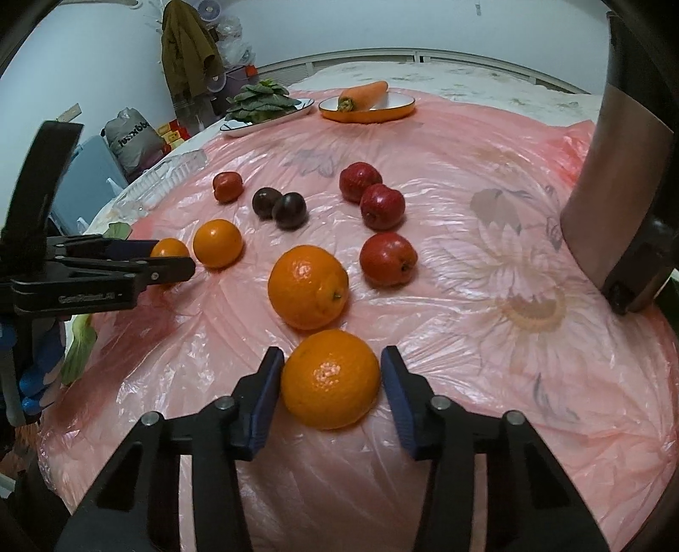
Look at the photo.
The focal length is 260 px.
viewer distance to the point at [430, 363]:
4.4 inches.
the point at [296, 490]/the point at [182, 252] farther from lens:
The point at [182, 252].
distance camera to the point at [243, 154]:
11.9 inches.
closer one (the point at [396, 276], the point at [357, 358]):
The point at [357, 358].
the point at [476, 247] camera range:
6.0 inches.
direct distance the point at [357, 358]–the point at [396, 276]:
2.4 inches.
